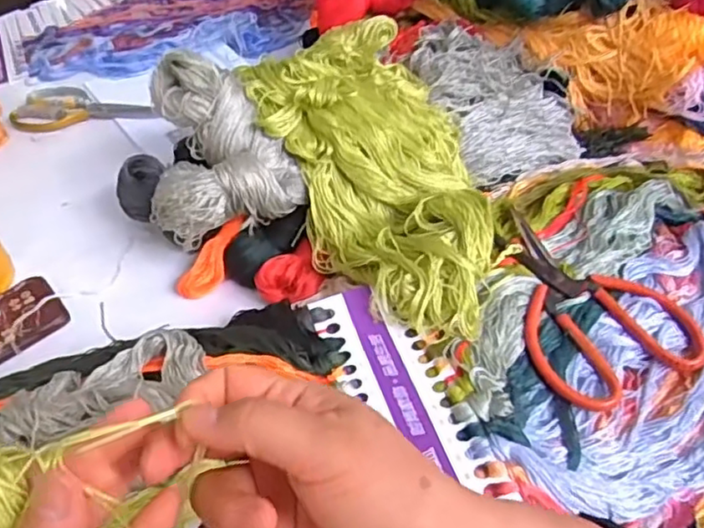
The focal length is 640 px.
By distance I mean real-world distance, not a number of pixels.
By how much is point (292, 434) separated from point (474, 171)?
46.1 centimetres

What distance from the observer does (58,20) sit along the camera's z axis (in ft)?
3.528

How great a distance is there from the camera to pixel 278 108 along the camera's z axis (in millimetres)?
611

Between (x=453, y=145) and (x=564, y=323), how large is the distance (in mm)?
212

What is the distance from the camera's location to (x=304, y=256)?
1.991ft

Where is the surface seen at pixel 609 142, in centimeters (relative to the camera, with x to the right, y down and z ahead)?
(28.3, -13.5, 70.9)

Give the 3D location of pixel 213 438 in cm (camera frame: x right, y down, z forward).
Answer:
(-5.4, 6.7, 25.4)

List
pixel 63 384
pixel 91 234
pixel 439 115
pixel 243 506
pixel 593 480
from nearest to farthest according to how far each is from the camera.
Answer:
1. pixel 243 506
2. pixel 593 480
3. pixel 63 384
4. pixel 439 115
5. pixel 91 234

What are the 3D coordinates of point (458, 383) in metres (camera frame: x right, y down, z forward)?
(0.076, 0.085, 0.468)

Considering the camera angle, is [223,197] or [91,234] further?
[91,234]

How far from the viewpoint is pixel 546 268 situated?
1.752 ft

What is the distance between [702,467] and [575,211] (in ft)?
0.788

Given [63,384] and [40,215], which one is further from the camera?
[40,215]

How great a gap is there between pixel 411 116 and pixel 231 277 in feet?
0.766

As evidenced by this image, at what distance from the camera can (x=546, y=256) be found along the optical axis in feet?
1.806

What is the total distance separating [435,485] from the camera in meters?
0.254

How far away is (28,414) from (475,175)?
452 mm

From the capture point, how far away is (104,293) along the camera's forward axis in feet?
2.086

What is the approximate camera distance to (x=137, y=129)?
828mm

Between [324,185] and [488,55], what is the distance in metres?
0.274

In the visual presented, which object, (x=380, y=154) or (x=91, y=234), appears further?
(x=91, y=234)

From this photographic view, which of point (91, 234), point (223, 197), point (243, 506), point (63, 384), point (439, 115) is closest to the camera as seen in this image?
point (243, 506)

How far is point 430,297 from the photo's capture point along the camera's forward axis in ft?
1.619
